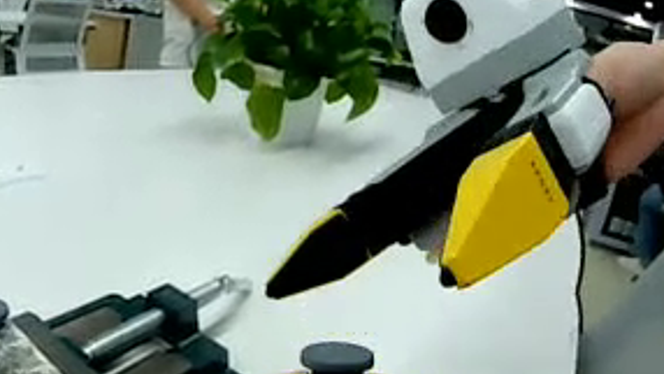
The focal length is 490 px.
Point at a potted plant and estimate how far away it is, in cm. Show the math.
Pixel: (296, 42)
Endpoints: (199, 55), (375, 67)
Span in the image = sqrt((375 - 199)^2 + (67 - 55)^2) = 176 px
Real span ≈ 28.7 cm
Depth = focal length * real span / span in the image = 490 * 28.7 / 176 = 79.9 cm
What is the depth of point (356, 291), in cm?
41.2
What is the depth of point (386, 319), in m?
0.377
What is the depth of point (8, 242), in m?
0.351
